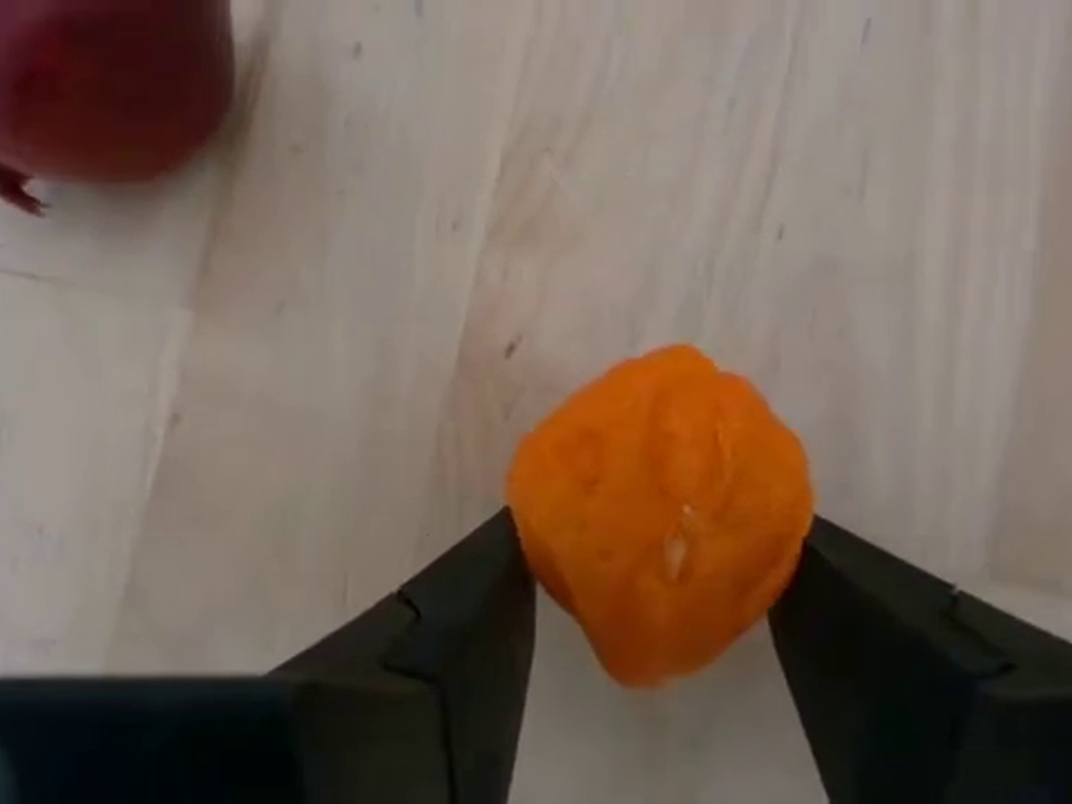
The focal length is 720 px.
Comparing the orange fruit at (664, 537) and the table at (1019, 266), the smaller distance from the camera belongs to the orange fruit.
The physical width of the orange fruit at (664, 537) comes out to 3.6 centimetres.
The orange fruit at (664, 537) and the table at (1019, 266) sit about 8.8 centimetres from each other.
